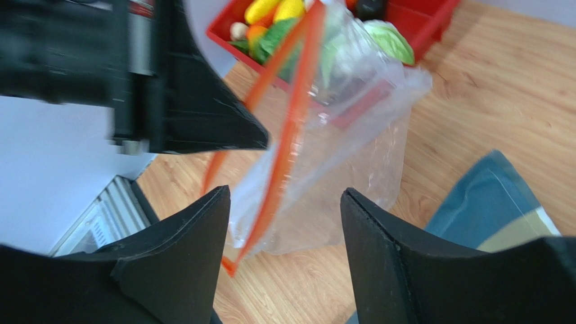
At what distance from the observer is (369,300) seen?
0.324 feet

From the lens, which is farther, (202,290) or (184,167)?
(184,167)

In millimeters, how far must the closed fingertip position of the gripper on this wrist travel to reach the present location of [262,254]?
383

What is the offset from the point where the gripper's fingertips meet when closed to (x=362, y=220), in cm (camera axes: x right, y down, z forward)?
(2.9, 0.4, -4.5)

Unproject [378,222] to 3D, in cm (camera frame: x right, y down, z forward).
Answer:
(3.1, 2.0, 9.4)

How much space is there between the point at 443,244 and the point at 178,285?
2.92 inches

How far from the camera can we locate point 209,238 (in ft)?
0.374

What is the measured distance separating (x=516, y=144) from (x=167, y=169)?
2.150 ft

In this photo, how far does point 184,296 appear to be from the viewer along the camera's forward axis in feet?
0.284

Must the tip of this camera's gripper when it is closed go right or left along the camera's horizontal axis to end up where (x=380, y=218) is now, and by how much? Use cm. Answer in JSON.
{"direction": "right", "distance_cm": 3.3}

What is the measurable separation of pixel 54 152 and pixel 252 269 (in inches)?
19.38

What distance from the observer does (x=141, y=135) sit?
17.5cm

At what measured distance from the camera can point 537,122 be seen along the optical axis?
39.7 cm

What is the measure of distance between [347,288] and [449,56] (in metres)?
0.410

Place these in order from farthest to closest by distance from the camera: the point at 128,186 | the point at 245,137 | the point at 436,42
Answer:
1. the point at 128,186
2. the point at 436,42
3. the point at 245,137

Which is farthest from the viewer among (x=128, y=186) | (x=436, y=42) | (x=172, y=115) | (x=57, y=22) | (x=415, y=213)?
(x=128, y=186)

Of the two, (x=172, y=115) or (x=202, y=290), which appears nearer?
(x=202, y=290)

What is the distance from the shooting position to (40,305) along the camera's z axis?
4.1cm

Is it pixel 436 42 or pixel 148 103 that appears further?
pixel 436 42

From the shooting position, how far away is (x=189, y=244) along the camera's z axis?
0.091 metres

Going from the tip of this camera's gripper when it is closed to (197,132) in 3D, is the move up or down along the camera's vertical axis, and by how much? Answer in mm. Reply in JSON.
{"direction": "up", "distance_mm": 37}

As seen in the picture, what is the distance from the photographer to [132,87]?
0.158 m

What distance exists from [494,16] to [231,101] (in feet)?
1.668

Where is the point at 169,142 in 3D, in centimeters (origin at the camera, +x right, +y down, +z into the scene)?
(-7.5, -1.2, 18.9)

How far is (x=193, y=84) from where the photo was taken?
185mm

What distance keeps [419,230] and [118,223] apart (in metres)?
0.737

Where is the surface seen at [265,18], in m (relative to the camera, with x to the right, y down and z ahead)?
(-0.043, -0.325, 0.657)
